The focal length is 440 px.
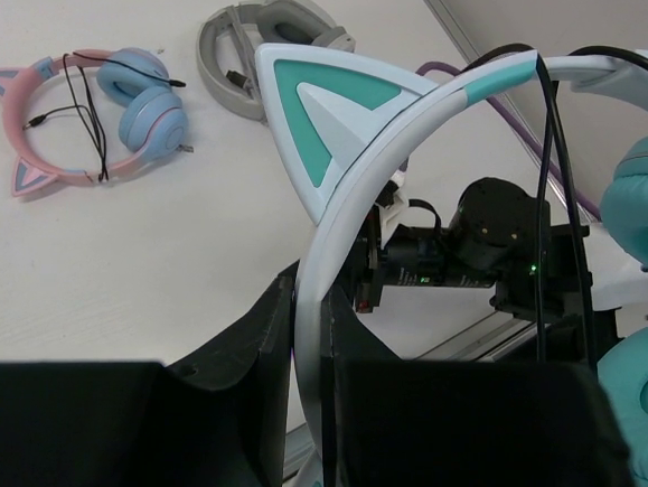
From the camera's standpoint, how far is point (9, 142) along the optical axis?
502 millimetres

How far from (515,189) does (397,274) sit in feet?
0.394

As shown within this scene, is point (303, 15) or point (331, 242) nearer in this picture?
point (331, 242)

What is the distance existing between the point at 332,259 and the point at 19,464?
0.320 feet

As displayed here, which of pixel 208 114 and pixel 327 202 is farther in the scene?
pixel 208 114

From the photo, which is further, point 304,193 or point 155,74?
point 155,74

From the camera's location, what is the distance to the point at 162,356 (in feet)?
1.599

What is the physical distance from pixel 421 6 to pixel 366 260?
679mm

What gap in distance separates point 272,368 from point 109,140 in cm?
57.0

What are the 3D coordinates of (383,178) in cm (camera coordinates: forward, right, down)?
(12.6, 1.7, -1.9)

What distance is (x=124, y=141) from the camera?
52.6cm

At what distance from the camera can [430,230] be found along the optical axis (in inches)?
15.88

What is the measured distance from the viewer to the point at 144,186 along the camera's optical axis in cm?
55.4

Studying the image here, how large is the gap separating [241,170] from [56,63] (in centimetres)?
26.2

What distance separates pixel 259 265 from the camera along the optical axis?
0.558 metres

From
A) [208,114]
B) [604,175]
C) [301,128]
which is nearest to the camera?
[301,128]

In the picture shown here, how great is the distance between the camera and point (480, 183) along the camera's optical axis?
34.4 centimetres

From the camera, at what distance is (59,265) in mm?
492

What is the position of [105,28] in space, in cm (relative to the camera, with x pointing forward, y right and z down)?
(62.5, -31.4, -30.9)

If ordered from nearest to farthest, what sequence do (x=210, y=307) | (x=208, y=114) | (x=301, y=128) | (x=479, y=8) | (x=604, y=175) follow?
(x=301, y=128)
(x=210, y=307)
(x=208, y=114)
(x=604, y=175)
(x=479, y=8)

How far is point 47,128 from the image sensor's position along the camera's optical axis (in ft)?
1.789

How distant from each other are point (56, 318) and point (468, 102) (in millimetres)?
494

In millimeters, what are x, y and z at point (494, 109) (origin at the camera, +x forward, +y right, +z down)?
(789, 308, -243)
